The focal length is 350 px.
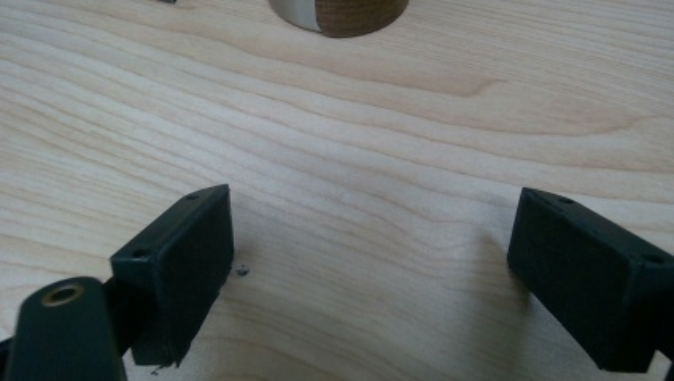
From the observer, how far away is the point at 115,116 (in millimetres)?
127

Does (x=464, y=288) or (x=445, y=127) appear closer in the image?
(x=464, y=288)

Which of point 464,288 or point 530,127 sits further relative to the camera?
point 530,127

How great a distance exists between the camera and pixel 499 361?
0.089 meters

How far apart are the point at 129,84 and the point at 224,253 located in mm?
92

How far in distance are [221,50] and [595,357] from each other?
153 millimetres

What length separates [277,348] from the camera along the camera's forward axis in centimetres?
9.1

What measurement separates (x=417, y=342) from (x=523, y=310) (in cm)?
3.1

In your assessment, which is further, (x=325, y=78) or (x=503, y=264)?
(x=325, y=78)

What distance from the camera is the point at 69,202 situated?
0.362 ft

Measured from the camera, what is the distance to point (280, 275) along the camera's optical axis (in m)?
0.100

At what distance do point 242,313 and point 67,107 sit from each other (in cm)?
10.6

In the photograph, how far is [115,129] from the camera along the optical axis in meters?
0.124

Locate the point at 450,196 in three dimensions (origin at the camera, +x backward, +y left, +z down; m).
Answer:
(-0.111, -0.037, 0.002)

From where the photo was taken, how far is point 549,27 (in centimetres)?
14.8

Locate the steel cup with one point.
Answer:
[342,15]

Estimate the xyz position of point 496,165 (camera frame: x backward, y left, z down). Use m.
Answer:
(-0.116, -0.054, -0.008)

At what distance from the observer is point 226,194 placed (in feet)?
0.284
